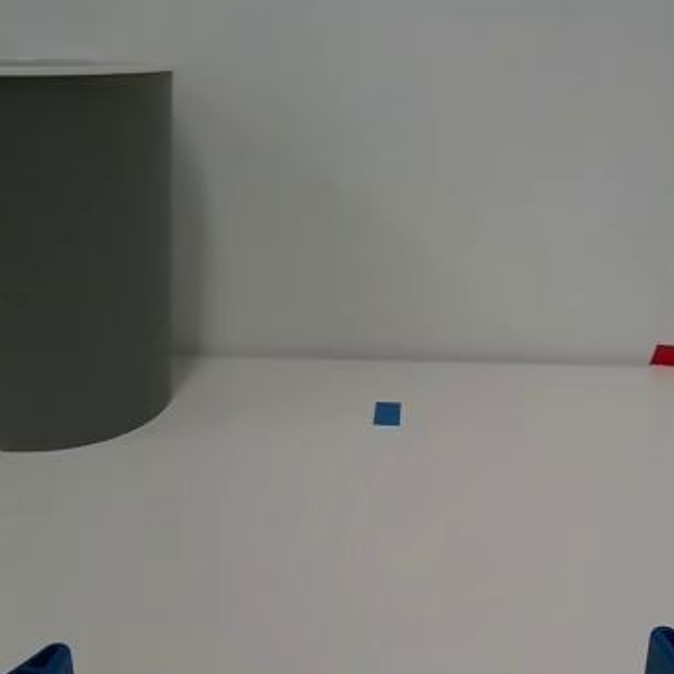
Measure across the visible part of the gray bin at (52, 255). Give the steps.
True span ≈ 23.3 cm
Edge pixels: (32, 67), (32, 450)
Span in the image = 450 - 67 = 383 px
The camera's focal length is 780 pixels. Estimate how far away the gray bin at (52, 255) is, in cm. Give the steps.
Distance from the camera = focal length × true span / span in the image = 780 × 23.3 / 383 = 47.5 cm
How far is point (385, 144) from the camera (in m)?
0.581
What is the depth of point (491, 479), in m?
0.489
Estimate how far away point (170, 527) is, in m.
0.434
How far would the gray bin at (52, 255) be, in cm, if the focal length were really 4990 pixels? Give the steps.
Distance from the camera = focal length × true span / span in the image = 4990 × 23.3 / 383 = 303.6 cm
